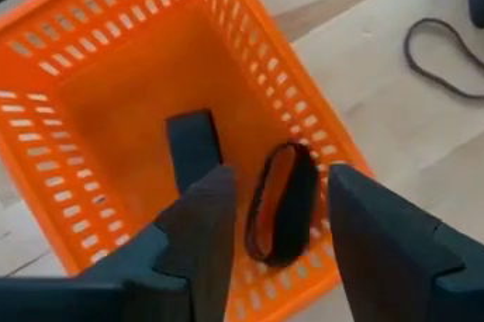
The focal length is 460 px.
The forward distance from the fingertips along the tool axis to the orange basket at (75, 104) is 11.4 centimeters.
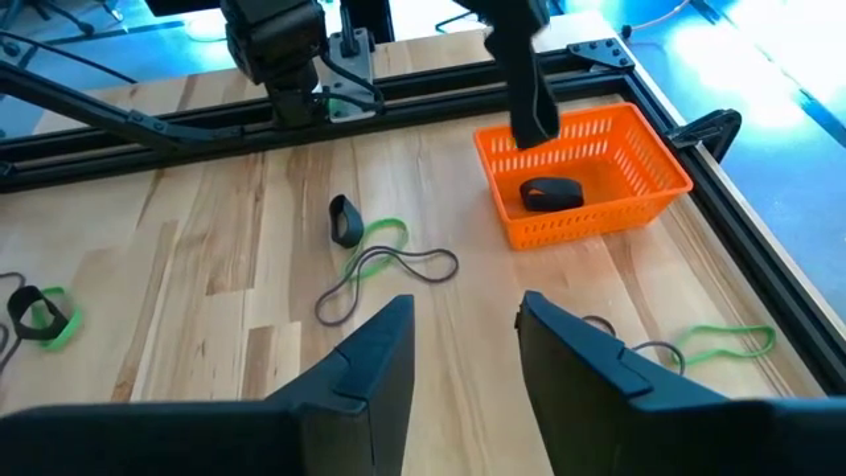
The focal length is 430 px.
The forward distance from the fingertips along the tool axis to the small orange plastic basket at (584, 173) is 31.8 centimeters.
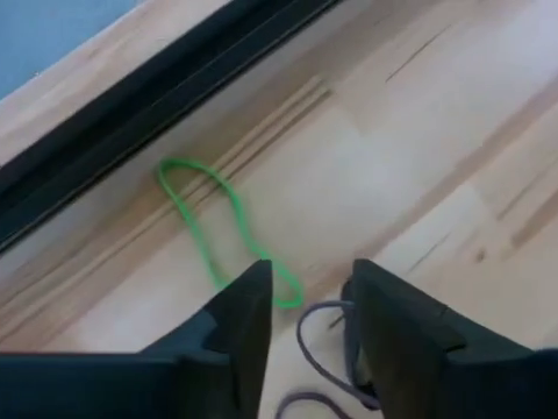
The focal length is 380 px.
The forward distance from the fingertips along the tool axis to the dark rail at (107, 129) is 3.6 centimeters.
